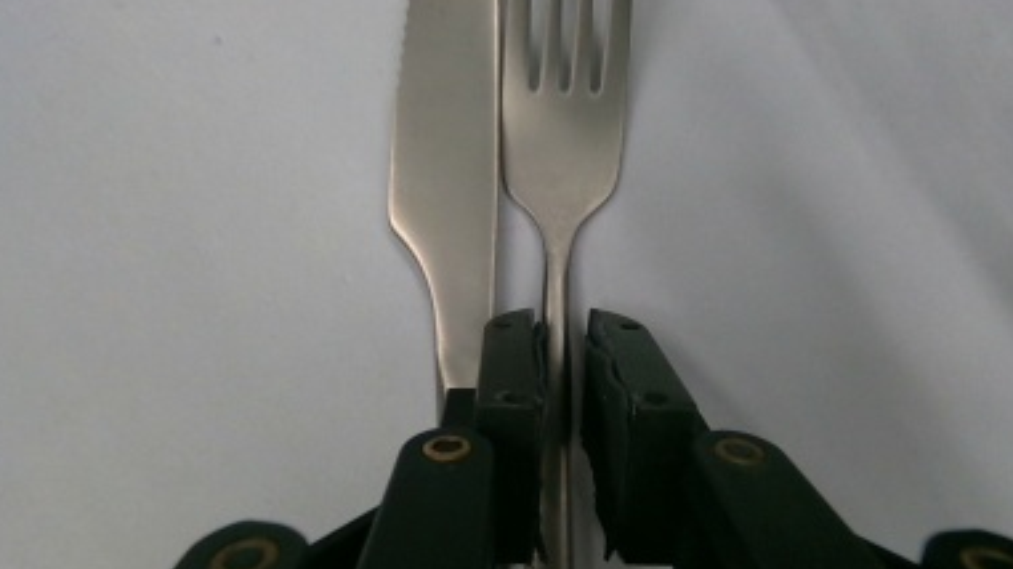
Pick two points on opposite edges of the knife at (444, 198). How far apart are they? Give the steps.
True size ≈ 2.1 cm
Edge pixels: (389, 198), (495, 198)
Size in pixels = 495 - 389 = 106 px
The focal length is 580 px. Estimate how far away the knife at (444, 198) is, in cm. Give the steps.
Depth = focal length * true size / size in pixels = 580 * 2.1 / 106 = 11.5 cm
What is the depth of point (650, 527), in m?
0.074
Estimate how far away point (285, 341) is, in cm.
11.2
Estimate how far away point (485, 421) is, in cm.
7.2
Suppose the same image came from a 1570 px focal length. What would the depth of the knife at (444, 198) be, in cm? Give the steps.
Depth = focal length * true size / size in pixels = 1570 * 2.1 / 106 = 31.1 cm
